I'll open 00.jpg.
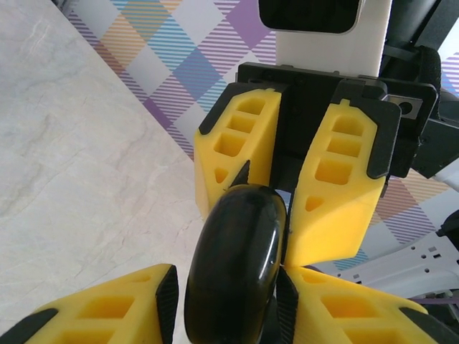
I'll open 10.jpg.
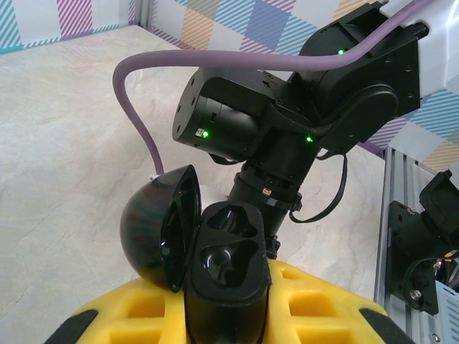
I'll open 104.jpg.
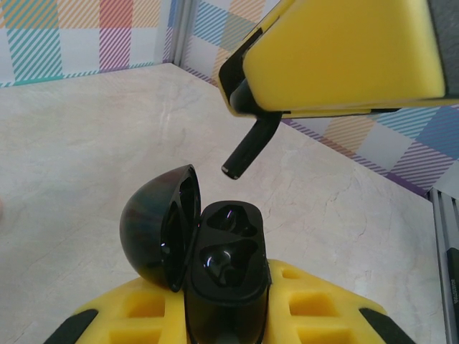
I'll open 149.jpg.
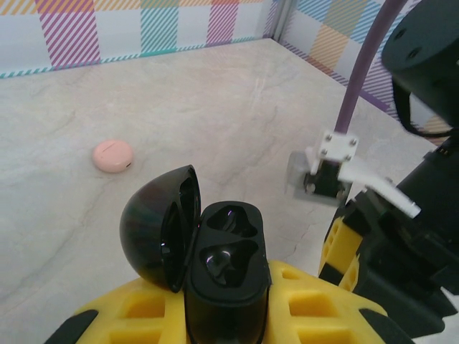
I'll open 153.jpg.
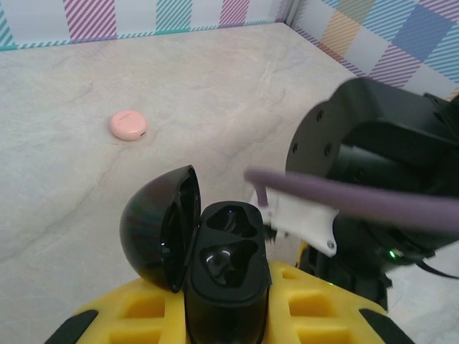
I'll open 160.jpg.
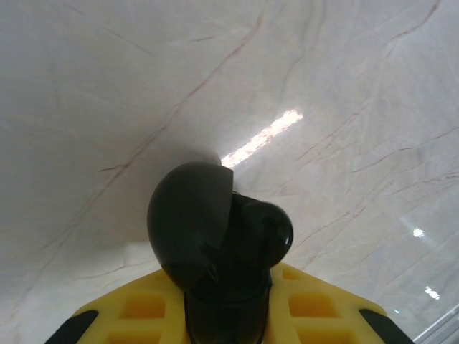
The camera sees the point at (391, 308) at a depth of 7.5 inches.
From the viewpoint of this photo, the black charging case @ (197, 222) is 2.6 inches away.
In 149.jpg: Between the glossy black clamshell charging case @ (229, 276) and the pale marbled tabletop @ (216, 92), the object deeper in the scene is the pale marbled tabletop.
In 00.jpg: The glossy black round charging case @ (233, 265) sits 2.7 inches from the camera.
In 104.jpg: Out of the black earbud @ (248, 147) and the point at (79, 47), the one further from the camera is the point at (79, 47).
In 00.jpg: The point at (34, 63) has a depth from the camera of 18.2 inches.
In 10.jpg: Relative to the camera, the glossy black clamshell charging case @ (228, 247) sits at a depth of 3.0 inches.
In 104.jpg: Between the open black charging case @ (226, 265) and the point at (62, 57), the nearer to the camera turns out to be the open black charging case @ (226, 265).
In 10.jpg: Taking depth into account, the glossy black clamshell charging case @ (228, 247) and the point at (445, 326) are 17.7 inches apart.
